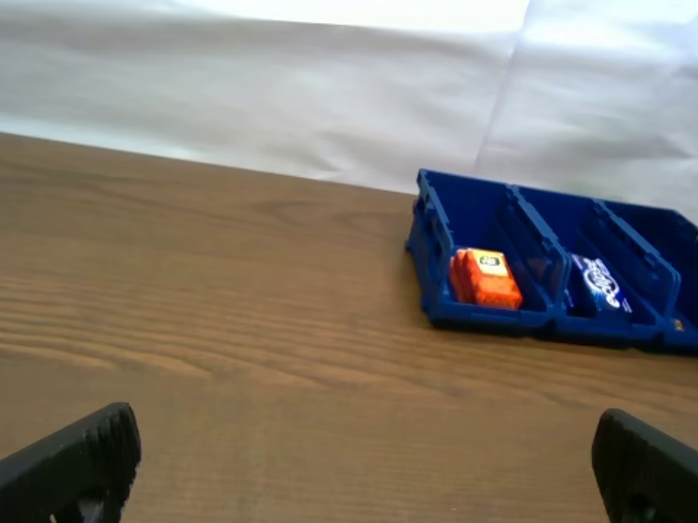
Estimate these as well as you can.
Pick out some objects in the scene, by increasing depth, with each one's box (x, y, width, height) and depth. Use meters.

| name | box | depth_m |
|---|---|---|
| orange snack package | [449, 248, 75, 61] | 0.393 |
| blue snack package | [564, 254, 69, 67] | 0.402 |

